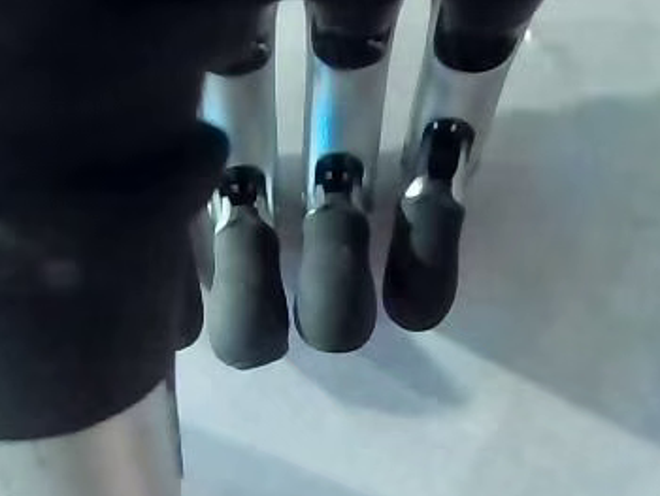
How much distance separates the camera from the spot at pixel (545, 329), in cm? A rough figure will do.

12 cm

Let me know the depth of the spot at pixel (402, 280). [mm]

117 mm

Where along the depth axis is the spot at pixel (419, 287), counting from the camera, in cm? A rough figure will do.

12 cm

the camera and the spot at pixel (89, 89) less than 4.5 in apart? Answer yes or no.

yes

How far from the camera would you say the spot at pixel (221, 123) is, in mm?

118 mm

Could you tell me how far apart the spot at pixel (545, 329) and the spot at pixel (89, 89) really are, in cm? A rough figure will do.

10 cm

